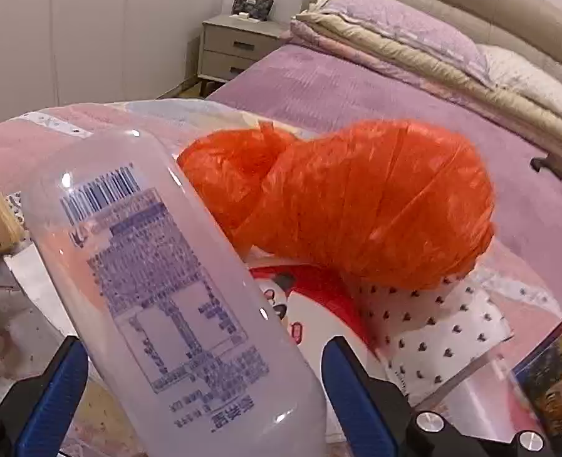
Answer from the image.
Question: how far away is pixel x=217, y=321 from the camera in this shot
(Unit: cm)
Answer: 10.2cm.

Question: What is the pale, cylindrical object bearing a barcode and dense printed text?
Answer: It is a plastic bottle with a printed label.

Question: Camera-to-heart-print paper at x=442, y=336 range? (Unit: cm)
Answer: 12.6cm.

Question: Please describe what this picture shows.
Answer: The picture shows dark gripper fingers around a pale bottle with a barcode, beside a crumpled orange plastic bag and a white item with a dark heart pattern, with a pink-covered bed and a nightstand in the background.

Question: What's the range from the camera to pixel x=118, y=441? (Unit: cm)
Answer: 12.7cm.

